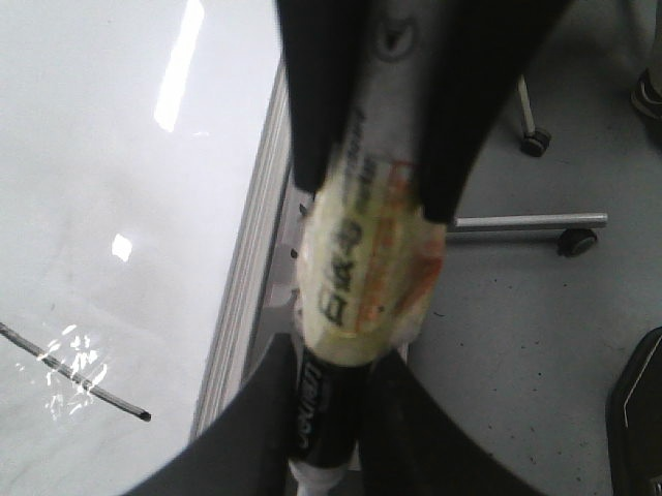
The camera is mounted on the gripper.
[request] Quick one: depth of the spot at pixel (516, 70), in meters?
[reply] Roughly 0.06 m.
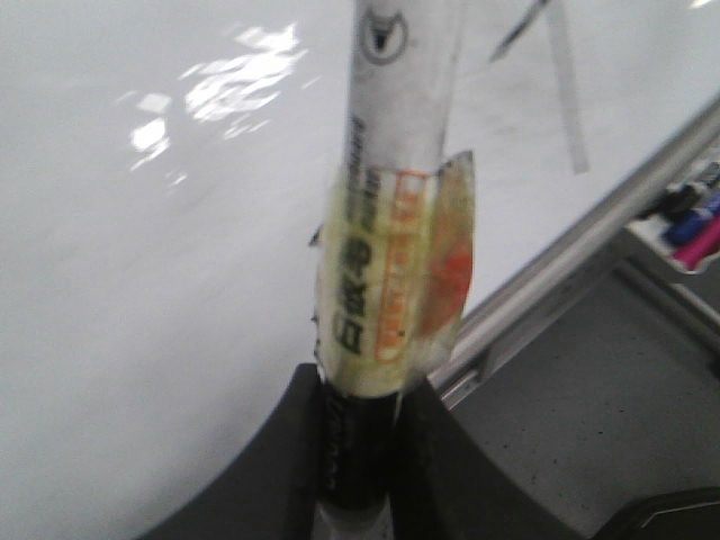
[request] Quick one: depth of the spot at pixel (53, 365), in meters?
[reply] Roughly 0.18 m.
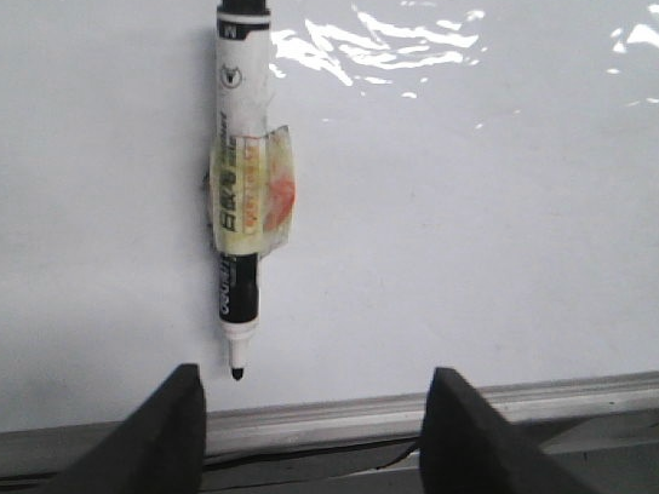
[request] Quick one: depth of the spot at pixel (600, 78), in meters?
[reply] Roughly 0.21 m.
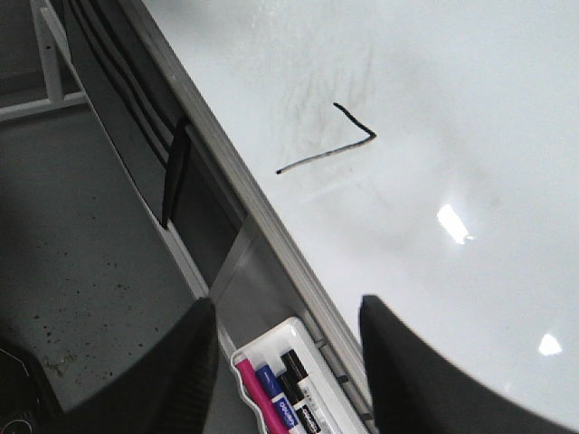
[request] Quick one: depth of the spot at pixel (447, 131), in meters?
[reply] Roughly 0.29 m.
